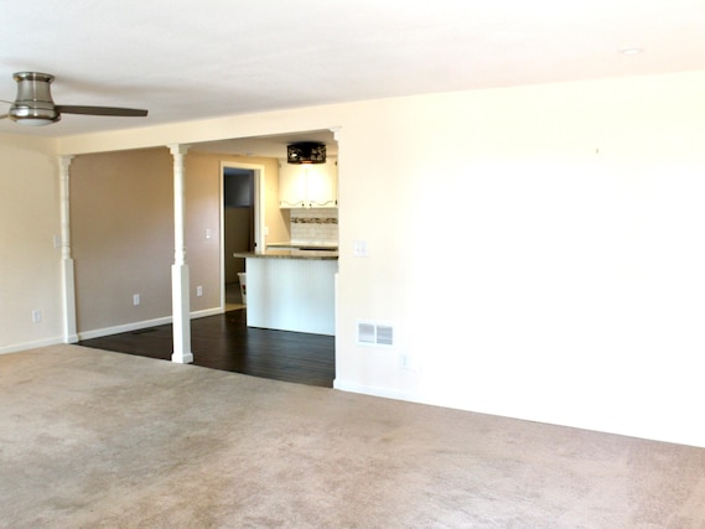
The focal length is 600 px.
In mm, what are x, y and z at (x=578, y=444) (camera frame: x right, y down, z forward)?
(1336, 1064, 3562)

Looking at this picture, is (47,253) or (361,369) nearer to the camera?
(361,369)

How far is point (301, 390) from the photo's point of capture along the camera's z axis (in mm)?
4649

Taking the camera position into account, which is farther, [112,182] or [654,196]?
[112,182]

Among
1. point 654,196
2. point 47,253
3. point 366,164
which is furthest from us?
point 47,253

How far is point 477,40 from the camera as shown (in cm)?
284

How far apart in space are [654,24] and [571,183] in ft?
4.32

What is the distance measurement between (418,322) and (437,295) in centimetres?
26

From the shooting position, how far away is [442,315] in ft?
13.9

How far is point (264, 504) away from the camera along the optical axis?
9.25ft

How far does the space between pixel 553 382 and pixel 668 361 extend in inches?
27.1

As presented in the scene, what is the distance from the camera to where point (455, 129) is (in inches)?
162

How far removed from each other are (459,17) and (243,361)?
3.95 metres

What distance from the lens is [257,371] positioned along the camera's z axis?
5.27 m

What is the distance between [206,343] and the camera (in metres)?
6.38

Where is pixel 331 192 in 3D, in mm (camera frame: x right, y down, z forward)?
(-298, -1017, 8474)

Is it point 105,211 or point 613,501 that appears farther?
point 105,211

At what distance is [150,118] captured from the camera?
5117 millimetres

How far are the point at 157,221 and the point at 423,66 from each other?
497 cm

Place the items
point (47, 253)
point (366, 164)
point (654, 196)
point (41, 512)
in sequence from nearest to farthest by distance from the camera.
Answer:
1. point (41, 512)
2. point (654, 196)
3. point (366, 164)
4. point (47, 253)

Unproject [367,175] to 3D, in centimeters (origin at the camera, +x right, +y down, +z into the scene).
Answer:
(11, -66, 446)

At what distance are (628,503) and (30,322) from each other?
575cm

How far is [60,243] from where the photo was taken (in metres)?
6.42
